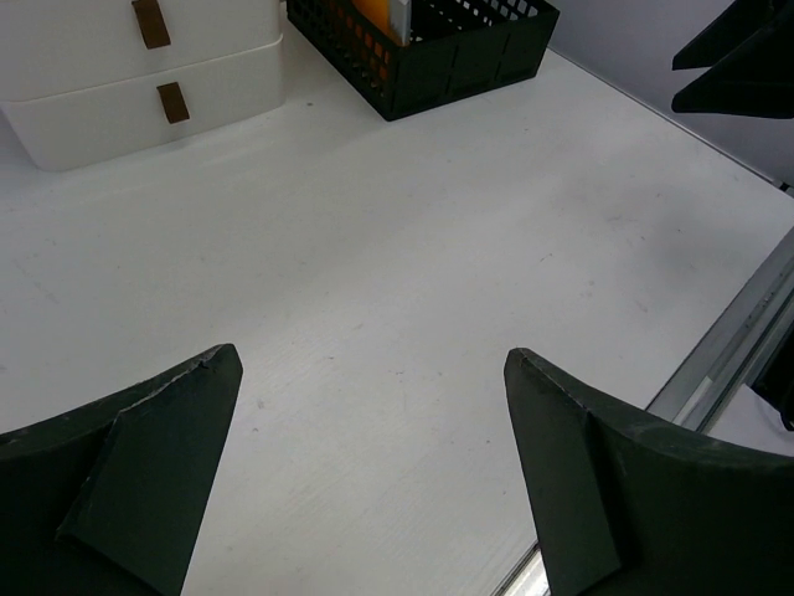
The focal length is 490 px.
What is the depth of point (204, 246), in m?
0.442
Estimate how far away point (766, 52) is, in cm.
33.9
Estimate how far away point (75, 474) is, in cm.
7.4
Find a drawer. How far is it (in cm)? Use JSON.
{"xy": [76, 129], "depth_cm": 44.6}
